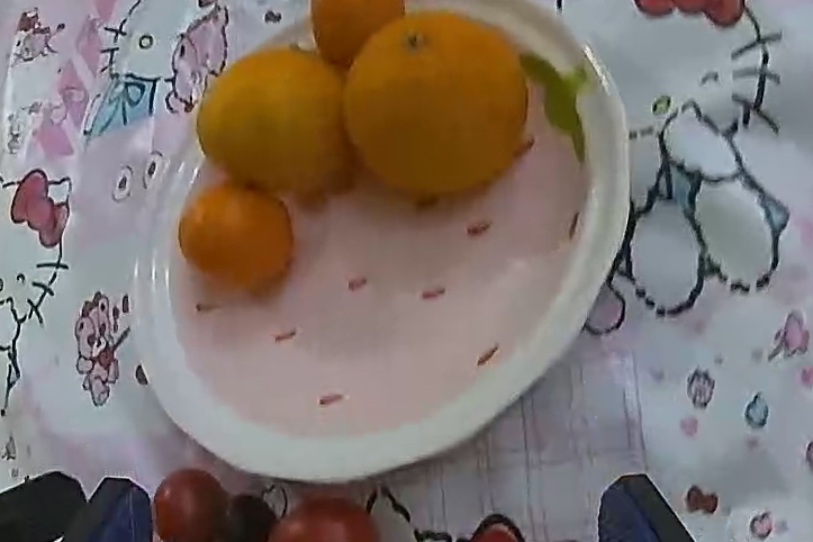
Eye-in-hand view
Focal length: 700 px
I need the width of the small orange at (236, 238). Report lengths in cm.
4.4
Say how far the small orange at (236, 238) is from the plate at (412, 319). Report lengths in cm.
6.9
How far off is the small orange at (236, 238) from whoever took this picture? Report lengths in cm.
24.5
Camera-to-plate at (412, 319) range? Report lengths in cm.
23.8
